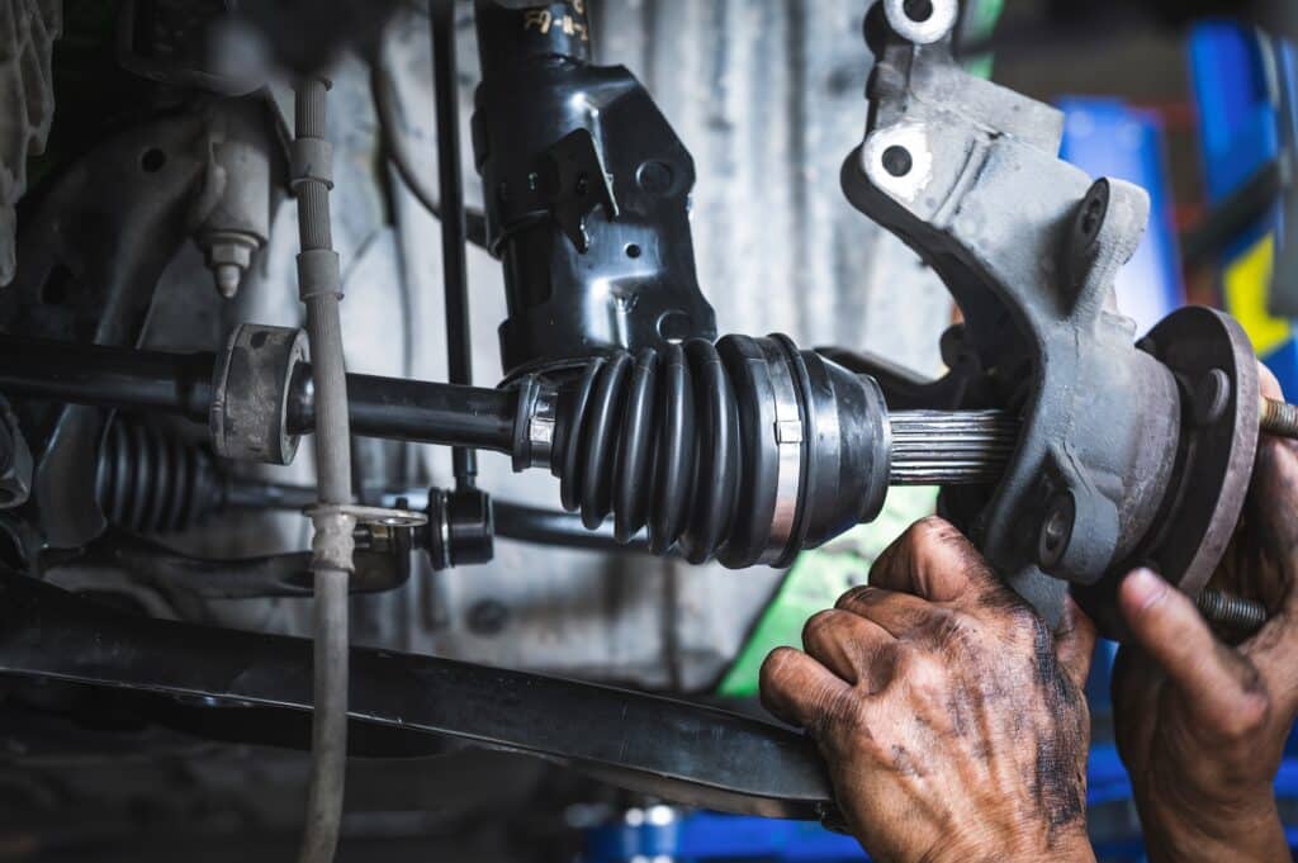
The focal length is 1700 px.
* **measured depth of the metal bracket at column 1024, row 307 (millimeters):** 680
